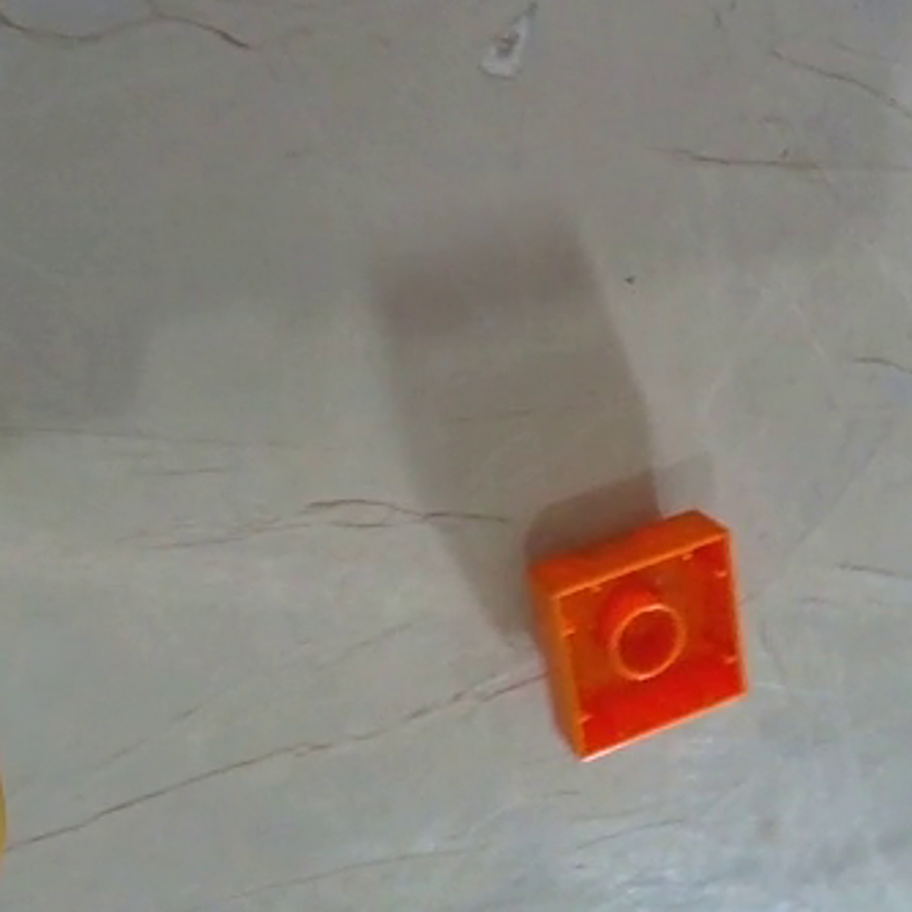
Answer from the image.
How much do the fingers need to go left or right to get in line with the orange lego?
About 1.1 in right, I think.
How far in the gripper's pointing direction does the orange lego lie beyond the fingertips?
I'd say 2.6 in.
